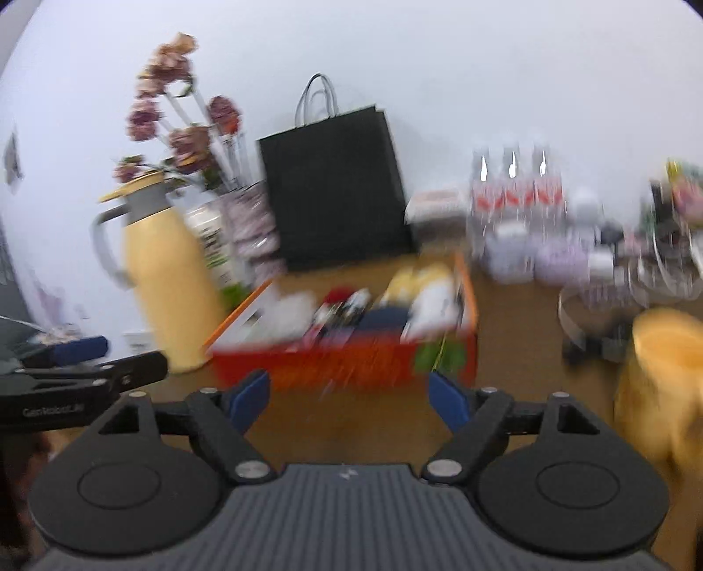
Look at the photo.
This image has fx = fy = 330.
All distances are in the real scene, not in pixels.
**How far apart, point to point, are point [463, 56] and point [374, 99]?**
20.2 cm

**Point [586, 352] and point [463, 56]: which is further from the camera?**
point [463, 56]

**distance camera point [288, 252]**
64.7 cm

**Has point [363, 312] got more than 20 cm of space between it and the camera? Answer yes or no.**
yes

**Depth reading at point [374, 99]?**
56.5 cm

